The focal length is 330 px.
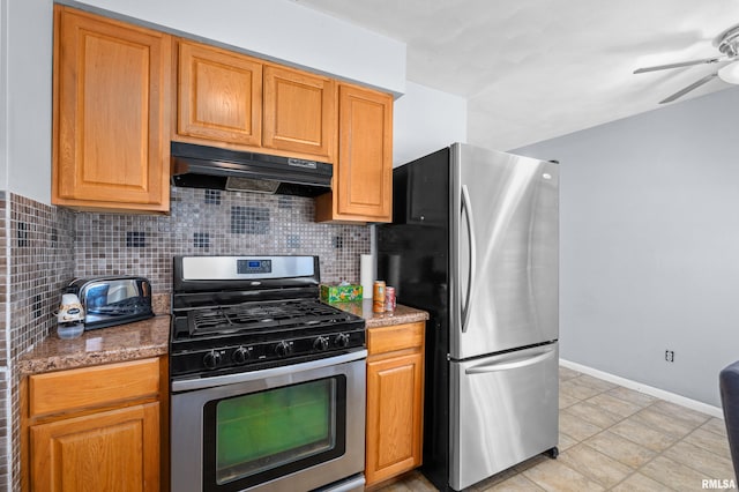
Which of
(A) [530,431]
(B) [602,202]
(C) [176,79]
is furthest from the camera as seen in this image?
(B) [602,202]

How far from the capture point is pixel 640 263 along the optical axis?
3.13m

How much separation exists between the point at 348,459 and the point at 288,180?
1391 mm

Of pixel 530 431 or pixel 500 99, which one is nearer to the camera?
pixel 530 431

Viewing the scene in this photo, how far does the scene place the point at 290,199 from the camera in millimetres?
2137

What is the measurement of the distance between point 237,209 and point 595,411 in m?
3.15

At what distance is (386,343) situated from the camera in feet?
5.68

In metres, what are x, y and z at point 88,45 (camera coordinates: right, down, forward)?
(-1.17, -0.84, 1.38)

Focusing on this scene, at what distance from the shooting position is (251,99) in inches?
66.9

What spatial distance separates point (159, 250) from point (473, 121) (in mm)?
3070

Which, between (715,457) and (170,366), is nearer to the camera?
(170,366)

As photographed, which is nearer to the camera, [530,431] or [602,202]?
[530,431]

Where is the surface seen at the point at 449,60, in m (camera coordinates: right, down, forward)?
(0.56, -1.28, 2.30)

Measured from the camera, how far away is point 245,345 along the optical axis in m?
1.33

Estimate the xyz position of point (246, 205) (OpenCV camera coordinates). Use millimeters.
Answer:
(-740, -247, 1996)

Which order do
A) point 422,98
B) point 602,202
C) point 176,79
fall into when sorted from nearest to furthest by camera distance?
point 176,79 < point 422,98 < point 602,202

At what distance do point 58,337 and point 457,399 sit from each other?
1774 millimetres

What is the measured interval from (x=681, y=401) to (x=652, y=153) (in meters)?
2.19

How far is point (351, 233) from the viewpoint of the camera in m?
2.35

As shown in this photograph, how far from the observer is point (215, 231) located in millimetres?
1904

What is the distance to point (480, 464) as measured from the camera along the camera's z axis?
70.3 inches

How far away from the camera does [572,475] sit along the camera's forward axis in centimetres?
195

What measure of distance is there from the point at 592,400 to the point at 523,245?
1993 mm
